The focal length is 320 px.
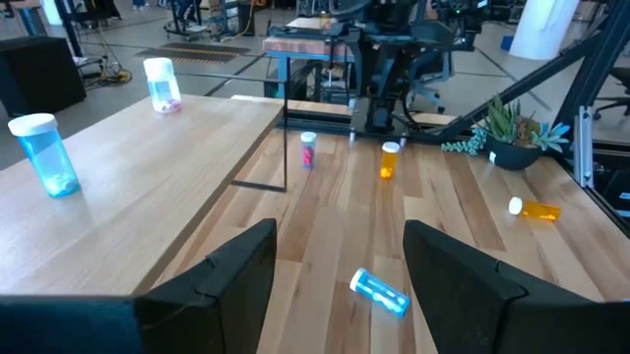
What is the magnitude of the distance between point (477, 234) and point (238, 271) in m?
0.461

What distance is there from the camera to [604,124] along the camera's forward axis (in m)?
3.060

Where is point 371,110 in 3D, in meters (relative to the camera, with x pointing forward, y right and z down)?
(0.685, 0.117, -0.148)

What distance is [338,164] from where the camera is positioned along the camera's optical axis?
606 mm

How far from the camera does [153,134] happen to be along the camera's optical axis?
0.355 m

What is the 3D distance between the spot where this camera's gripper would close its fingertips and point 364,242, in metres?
0.335

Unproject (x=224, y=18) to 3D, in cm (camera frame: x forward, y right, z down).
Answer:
(516.1, -150.4, -263.5)

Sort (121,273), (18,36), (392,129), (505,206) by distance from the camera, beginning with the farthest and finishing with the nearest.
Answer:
(18,36)
(392,129)
(505,206)
(121,273)

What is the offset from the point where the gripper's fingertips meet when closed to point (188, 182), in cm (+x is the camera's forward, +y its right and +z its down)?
(16.9, -12.3, -1.7)

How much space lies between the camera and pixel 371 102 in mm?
679

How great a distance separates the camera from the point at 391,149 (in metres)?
0.541

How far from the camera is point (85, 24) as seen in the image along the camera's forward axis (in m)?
4.338

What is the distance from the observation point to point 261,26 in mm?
5322

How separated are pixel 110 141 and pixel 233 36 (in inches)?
216.04

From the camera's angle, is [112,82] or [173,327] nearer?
[173,327]

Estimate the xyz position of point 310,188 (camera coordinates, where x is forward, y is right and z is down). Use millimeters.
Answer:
(536, -11, 15)

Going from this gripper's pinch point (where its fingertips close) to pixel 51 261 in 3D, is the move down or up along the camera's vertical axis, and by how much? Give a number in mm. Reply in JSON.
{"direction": "down", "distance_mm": 33}

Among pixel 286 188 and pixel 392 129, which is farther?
pixel 392 129

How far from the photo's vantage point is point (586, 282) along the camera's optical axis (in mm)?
386

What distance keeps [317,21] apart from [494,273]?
7.430 ft

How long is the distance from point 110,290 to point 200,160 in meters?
0.152

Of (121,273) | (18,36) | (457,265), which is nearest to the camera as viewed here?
(457,265)

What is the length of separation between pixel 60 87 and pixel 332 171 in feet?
10.443

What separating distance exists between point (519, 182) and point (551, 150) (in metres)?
0.149

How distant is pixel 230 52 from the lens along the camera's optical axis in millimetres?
4392

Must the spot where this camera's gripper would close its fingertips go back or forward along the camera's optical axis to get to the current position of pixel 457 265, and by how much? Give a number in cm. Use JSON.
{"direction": "back", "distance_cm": 3.5}

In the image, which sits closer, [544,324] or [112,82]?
[544,324]
